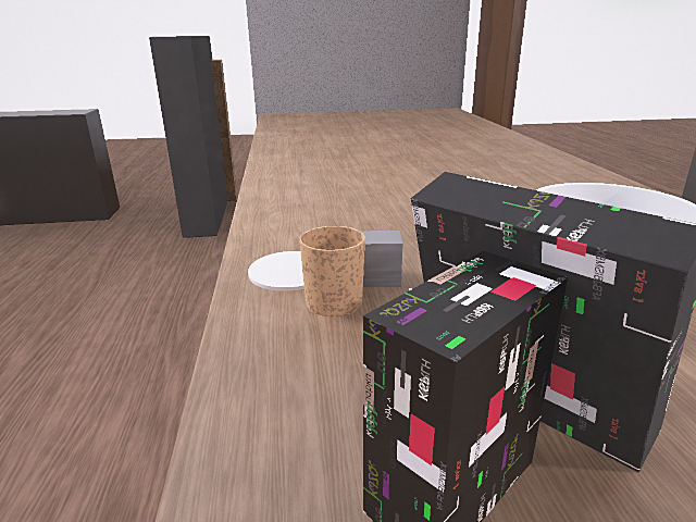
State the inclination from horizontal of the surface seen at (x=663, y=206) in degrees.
about 85°

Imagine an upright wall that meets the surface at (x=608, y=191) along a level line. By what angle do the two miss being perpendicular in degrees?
about 85°

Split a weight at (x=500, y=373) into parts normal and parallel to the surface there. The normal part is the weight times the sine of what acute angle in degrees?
about 0°

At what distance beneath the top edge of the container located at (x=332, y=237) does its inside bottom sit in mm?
about 59 mm

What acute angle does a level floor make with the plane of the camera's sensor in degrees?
about 65°

